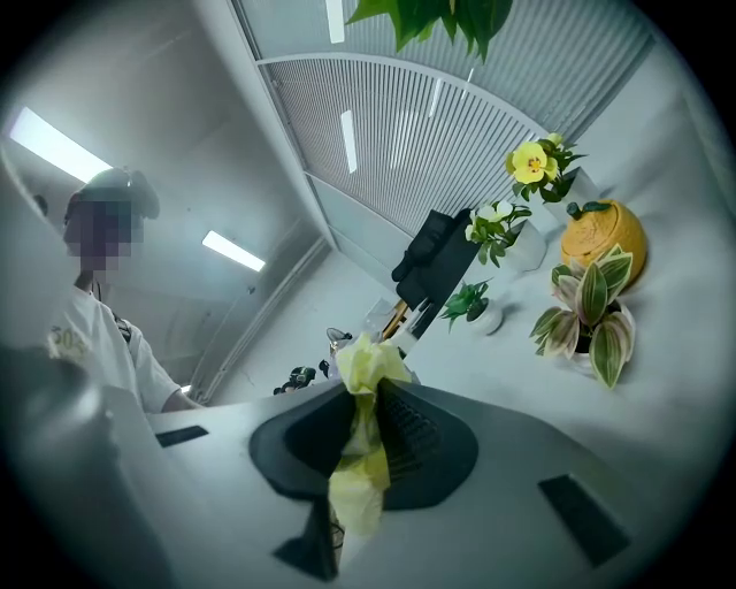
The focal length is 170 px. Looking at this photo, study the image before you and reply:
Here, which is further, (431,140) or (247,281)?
(247,281)

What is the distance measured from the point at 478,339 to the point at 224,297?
3.654 meters

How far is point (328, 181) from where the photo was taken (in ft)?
4.949

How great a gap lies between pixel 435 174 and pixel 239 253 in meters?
2.574

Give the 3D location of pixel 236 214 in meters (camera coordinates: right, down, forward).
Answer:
(-1.790, -1.101, 1.946)

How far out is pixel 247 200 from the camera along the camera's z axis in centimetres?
194.5

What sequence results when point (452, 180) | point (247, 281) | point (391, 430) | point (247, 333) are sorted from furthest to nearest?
point (247, 333) > point (247, 281) > point (452, 180) > point (391, 430)

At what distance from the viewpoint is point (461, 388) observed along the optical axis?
23.0 cm

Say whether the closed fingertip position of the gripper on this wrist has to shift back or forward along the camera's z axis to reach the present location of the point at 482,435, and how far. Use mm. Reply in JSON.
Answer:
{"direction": "back", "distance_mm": 64}

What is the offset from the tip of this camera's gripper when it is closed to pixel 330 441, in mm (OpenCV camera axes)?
(-12, 26, -30)

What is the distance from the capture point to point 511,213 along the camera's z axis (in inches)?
8.35

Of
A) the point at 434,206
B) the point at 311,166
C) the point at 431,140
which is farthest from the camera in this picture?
the point at 311,166

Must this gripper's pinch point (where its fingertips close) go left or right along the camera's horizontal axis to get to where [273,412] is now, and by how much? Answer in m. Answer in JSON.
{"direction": "left", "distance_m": 0.031}

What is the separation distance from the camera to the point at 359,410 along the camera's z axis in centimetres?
9.7

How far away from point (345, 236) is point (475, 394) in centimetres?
266.4

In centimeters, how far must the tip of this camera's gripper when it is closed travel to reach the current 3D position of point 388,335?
153.3

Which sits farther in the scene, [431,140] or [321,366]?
[321,366]

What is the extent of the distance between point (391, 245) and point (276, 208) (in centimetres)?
196.7

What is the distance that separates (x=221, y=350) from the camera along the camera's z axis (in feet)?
10.392

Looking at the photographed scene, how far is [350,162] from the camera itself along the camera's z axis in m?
1.068

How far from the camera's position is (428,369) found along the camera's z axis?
0.375 meters

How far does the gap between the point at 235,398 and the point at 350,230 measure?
4796mm

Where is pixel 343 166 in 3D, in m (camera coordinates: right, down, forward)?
(-0.175, -0.987, 1.156)

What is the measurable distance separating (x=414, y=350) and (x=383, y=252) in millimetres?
1694

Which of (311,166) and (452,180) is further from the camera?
(311,166)

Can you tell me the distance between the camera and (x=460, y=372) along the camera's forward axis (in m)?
0.262

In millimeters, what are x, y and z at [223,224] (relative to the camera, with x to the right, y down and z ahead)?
(-1952, -952, 1896)
